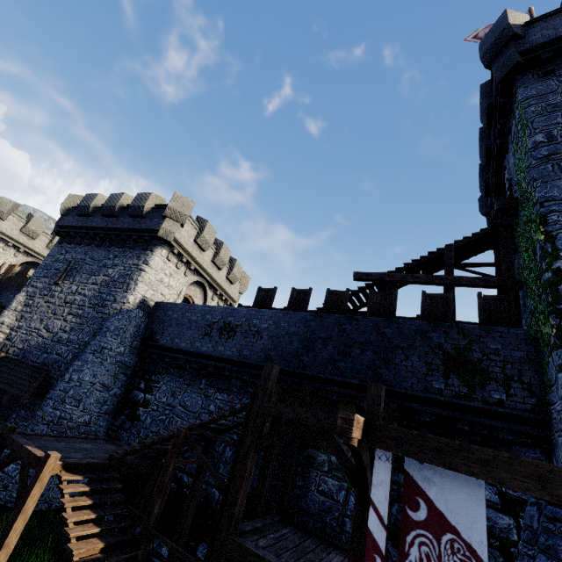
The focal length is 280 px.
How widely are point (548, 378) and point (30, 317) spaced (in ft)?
80.8

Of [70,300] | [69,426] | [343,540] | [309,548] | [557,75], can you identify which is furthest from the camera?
[70,300]

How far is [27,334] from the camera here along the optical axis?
16.7m

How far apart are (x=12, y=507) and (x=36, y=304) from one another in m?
11.2

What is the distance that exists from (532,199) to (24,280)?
109ft

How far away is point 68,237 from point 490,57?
26.6 metres

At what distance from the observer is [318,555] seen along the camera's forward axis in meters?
7.13

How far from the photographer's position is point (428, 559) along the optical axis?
404cm

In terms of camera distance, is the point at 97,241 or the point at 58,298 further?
the point at 97,241

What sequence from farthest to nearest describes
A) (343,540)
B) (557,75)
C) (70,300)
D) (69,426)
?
1. (70,300)
2. (69,426)
3. (557,75)
4. (343,540)

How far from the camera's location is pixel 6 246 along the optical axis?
84.9ft

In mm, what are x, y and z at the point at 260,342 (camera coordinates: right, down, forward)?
(-920, 2759, 12523)

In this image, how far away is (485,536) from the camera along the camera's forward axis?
155 inches

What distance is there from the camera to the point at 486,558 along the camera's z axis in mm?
3838

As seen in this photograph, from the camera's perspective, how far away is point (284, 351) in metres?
11.8

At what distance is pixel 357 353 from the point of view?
1045 centimetres

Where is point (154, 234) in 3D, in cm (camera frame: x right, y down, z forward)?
(-785, -290, 1738)

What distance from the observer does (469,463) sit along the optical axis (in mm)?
4039

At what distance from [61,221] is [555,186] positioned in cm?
2737

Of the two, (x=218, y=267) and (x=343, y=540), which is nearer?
(x=343, y=540)

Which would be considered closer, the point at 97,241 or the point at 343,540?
the point at 343,540

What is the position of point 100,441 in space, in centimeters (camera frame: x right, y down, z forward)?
(-741, 658, 1153)

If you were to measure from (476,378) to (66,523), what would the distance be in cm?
1179
